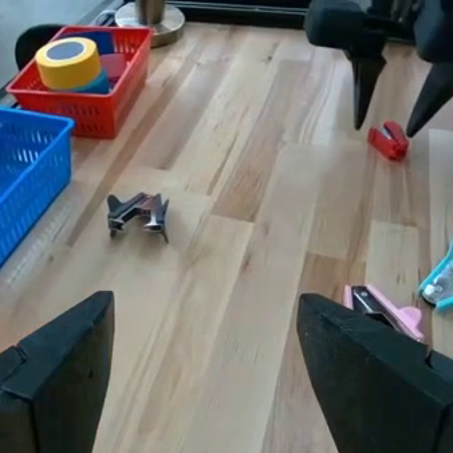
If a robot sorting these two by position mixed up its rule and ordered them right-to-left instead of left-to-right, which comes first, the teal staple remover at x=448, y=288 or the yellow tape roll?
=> the teal staple remover
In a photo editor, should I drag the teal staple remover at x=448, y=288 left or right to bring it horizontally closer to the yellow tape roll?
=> left
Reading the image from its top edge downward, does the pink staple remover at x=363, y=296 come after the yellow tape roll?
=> yes
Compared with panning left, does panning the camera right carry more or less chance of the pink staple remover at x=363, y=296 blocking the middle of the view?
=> more
